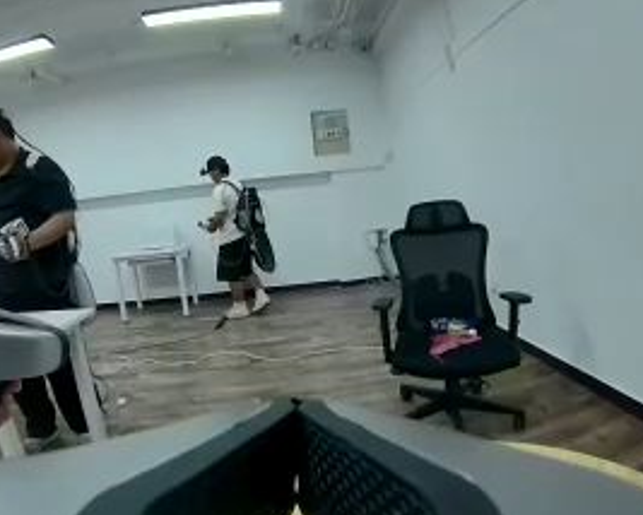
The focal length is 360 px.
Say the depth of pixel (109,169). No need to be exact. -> Estimated at 402 centimeters.
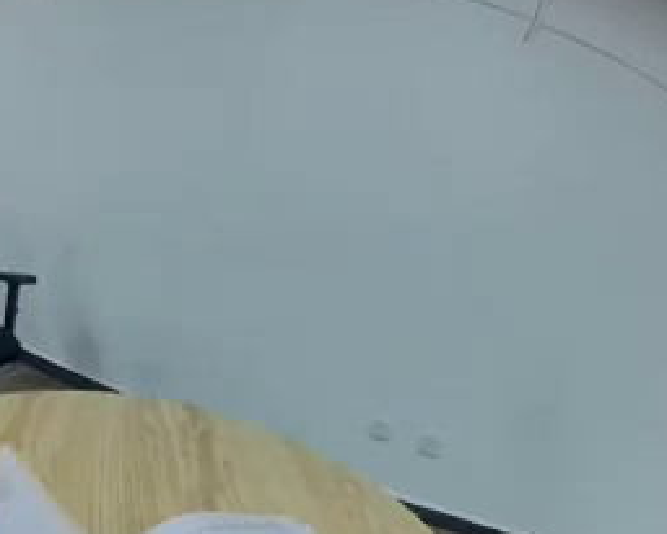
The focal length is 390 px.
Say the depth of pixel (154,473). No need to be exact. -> Estimated at 32 centimeters.
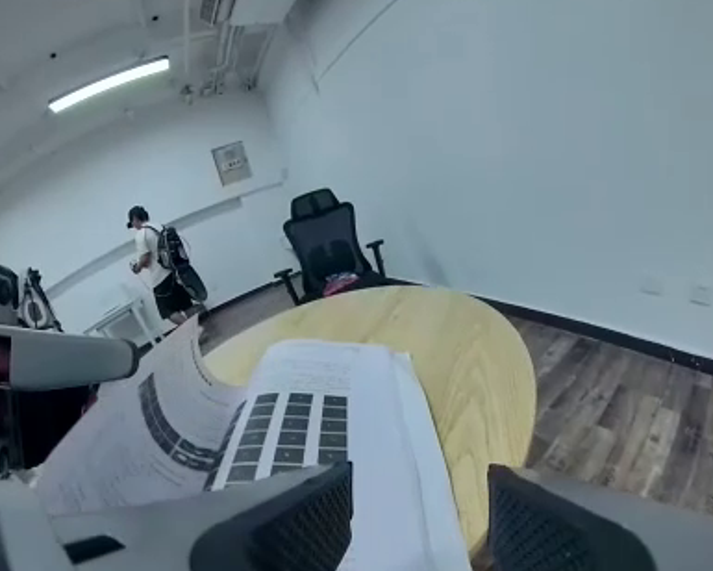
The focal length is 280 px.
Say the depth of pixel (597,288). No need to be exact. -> Estimated at 108 centimeters.
